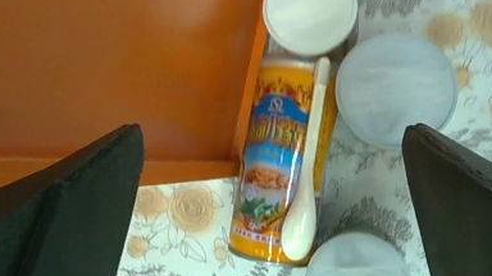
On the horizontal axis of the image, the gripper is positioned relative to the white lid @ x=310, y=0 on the left.
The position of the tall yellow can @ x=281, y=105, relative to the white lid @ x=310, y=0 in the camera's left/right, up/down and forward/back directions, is 20 mm left, 73 mm down and 1 mm back.
